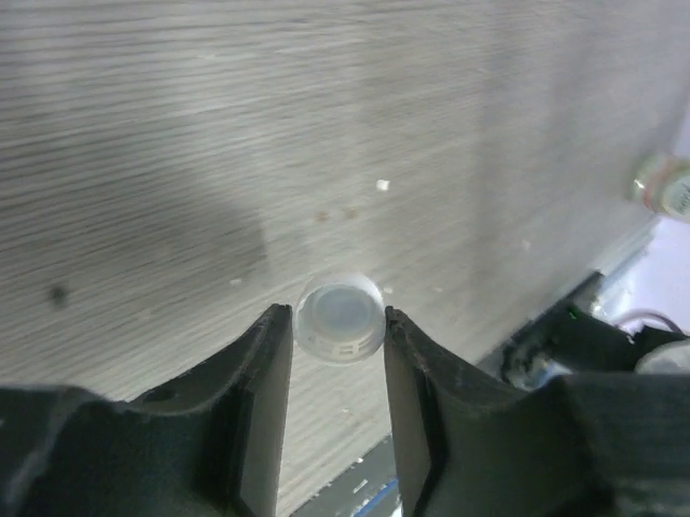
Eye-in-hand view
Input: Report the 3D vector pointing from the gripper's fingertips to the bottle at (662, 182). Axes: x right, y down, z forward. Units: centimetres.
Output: (33.1, -9.9, 28.4)
